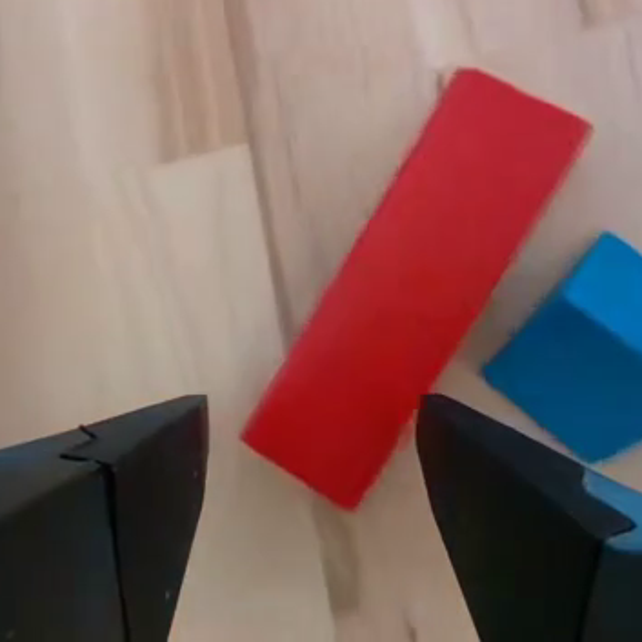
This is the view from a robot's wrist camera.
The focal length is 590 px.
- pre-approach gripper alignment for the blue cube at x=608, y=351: Right 0.053 metres, up 0.014 metres.
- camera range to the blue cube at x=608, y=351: 0.105 metres.
